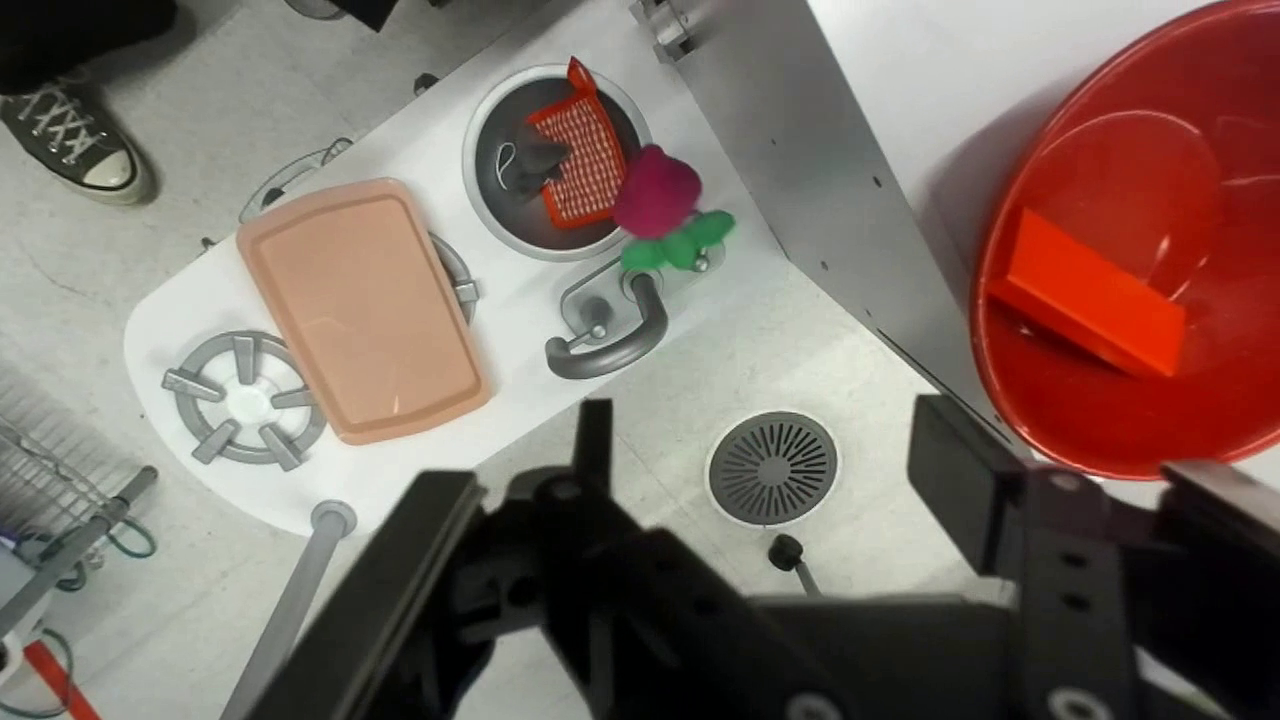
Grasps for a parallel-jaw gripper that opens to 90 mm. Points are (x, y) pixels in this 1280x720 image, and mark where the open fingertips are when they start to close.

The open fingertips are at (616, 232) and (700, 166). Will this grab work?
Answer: Yes

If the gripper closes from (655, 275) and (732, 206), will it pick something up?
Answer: No

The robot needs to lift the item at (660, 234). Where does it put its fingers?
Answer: [[632, 242], [699, 164]]

